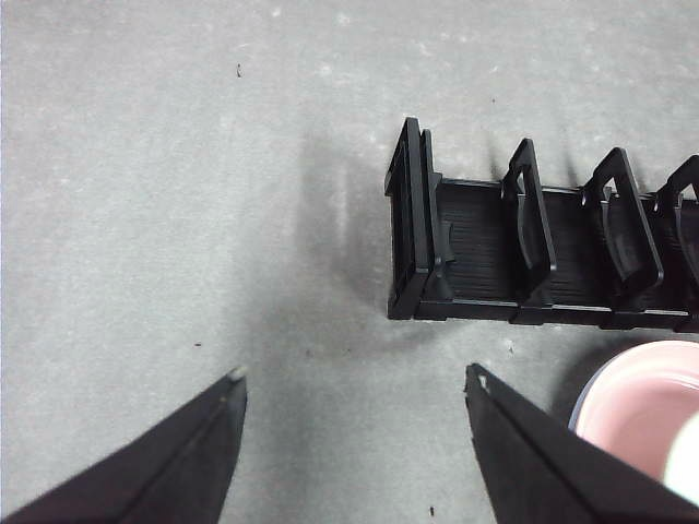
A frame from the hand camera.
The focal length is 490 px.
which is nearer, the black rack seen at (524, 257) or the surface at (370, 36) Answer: the black rack seen at (524, 257)
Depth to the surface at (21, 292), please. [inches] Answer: 13.0 in
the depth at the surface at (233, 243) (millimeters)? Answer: 366 mm
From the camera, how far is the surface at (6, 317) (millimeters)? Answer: 322 mm
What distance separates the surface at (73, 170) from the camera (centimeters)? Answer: 37.6 cm
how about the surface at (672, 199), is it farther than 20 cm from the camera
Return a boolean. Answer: true
